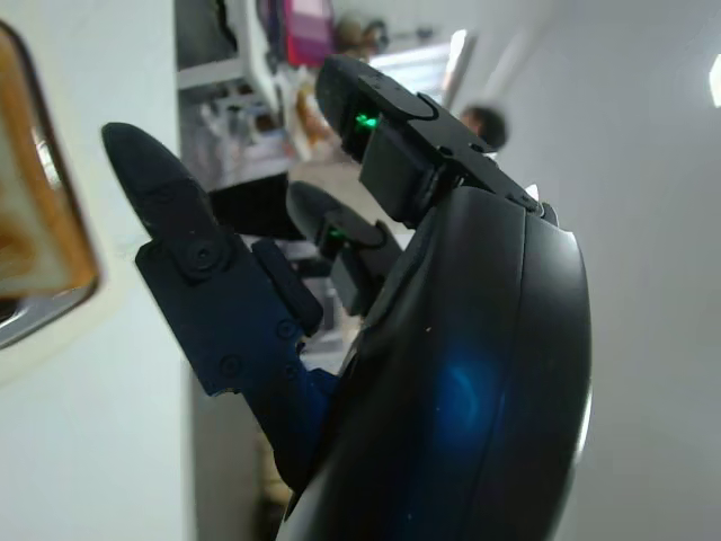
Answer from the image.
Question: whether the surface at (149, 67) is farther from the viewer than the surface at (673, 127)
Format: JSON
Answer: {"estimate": false}

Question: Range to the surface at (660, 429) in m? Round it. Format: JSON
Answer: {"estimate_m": 2.2}

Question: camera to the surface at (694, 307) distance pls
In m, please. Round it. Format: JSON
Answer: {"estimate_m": 2.1}

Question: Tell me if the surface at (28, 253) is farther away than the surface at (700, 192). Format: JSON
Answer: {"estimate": false}

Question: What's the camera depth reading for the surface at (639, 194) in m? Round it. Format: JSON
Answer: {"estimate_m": 2.4}

